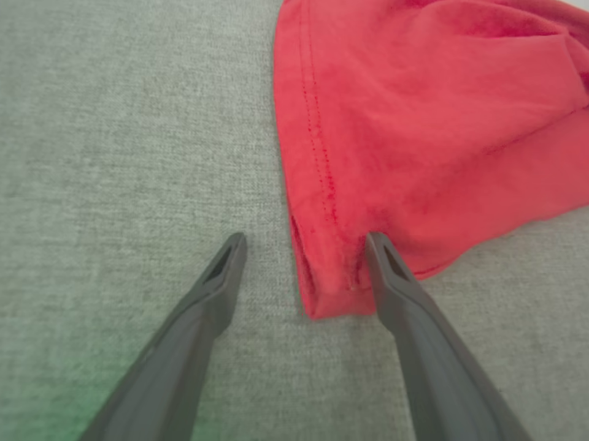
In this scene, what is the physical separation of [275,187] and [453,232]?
0.234 feet

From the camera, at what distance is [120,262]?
0.090 meters

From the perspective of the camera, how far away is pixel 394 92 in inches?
5.61

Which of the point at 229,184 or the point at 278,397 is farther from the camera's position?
the point at 229,184

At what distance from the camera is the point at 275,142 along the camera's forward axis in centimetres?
12.0

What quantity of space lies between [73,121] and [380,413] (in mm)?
143

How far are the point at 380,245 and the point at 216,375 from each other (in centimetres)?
6.4

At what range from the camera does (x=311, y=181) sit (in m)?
0.113

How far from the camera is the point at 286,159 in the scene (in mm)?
115

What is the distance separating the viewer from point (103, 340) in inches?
3.22

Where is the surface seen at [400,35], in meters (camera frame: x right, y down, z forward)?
(0.059, -0.103, 0.166)

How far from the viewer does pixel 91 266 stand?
88 mm

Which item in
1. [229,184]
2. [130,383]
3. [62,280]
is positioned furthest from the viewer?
[229,184]

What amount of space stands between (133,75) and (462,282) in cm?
15.4

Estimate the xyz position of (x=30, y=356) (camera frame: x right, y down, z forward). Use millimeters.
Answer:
(-71, 36, 77)

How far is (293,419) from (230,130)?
10.2cm

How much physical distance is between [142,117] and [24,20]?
0.235 ft

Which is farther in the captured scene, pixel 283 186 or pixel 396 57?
pixel 396 57

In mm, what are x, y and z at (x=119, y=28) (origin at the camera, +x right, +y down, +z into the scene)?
(-75, -82, 130)

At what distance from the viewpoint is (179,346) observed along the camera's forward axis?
0.069 m

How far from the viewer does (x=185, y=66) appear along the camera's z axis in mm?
127

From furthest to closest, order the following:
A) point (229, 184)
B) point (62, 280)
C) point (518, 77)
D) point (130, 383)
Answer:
1. point (518, 77)
2. point (229, 184)
3. point (62, 280)
4. point (130, 383)

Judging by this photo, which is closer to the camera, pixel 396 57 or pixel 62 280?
pixel 62 280
